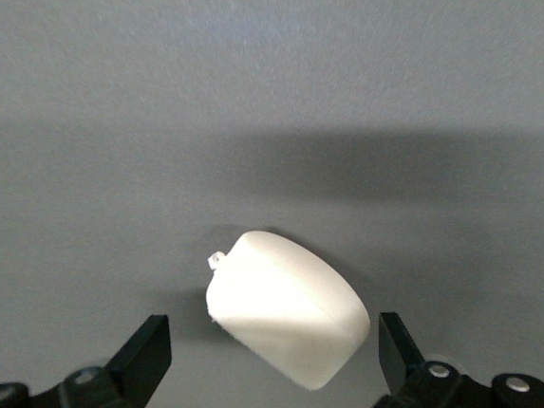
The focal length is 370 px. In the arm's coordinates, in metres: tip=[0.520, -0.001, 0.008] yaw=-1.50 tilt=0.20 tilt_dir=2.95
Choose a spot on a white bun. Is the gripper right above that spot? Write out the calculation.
White bun: at (288, 310)
Spot straight below the gripper: (276, 338)
Gap right in the picture ≈ 0.008 m
Gap up in the picture ≈ 0.028 m
Picture right, in the arm's axes = (cos(yaw), sin(yaw)) = (cos(-1.50), sin(-1.50)) = (0.071, -0.997)
Picture up, in the arm's axes = (-sin(yaw), cos(yaw)) = (0.997, 0.071)
Move = gap right · picture right + gap up · picture up = 0.008 · (0.071, -0.997) + 0.028 · (0.997, 0.071) = (0.028, -0.006) m
Goal = tip + move = (0.520, -0.001) + (0.028, -0.006) = (0.548, -0.007) m
Distance to move = √(0.028² + (-0.006)²) = 0.029 m
Lined up (within 0.02 m)? 0.029 ≥ 0.02, so no
